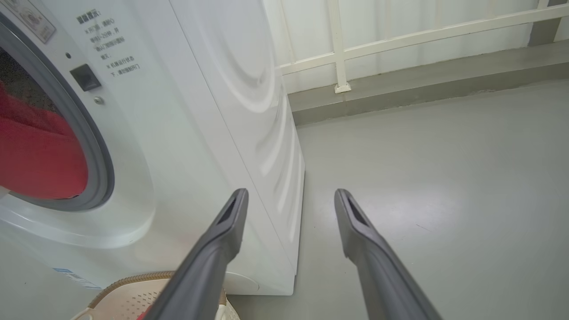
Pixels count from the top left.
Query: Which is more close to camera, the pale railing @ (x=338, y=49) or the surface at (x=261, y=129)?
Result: The surface at (x=261, y=129)
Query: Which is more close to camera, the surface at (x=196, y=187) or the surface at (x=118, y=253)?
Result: The surface at (x=196, y=187)
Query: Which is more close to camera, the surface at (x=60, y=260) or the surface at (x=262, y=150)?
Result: The surface at (x=262, y=150)
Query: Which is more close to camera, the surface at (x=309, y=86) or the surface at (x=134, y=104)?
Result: The surface at (x=134, y=104)
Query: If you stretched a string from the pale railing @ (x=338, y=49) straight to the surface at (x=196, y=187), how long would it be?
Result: Roughly 1.011 m
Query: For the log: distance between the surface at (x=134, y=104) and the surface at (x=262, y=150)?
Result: Roughly 0.198 m
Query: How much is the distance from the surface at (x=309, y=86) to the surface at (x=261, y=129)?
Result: Roughly 0.939 m
